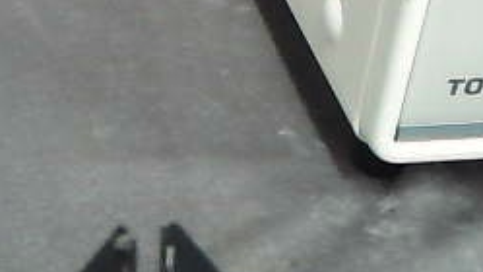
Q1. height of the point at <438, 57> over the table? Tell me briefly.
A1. Its height is 0.064 m.

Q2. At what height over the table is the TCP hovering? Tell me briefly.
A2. I'd estimate 0.117 m.

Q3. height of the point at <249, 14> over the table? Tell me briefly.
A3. It's 0.000 m up.

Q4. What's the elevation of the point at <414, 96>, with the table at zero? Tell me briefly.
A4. It's 0.050 m up.

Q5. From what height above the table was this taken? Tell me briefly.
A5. The camera is at 0.209 m.

